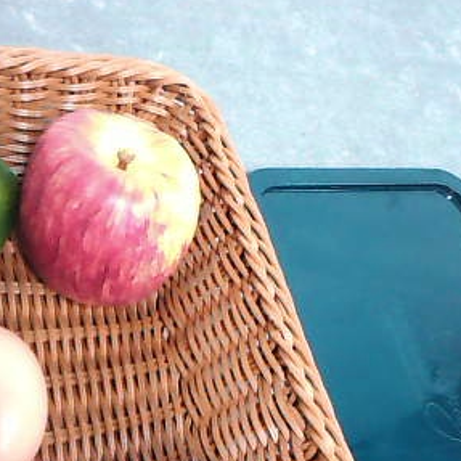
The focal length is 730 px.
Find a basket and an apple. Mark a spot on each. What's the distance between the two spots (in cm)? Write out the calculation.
Basket: at (187, 384), depth ≈ 31.6 cm
Apple: at (110, 212), depth ≈ 26.7 cm
Offset across the image ≈ 7.1 cm
Depth offset = 31.6 - 26.7 = 4.9 cm
Distance = √(offset across the image² + depth offset²) = √(7.1² + 4.9²) = 8.6 cm
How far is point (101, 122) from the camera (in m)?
0.286
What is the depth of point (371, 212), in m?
0.423
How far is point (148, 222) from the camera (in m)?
0.273
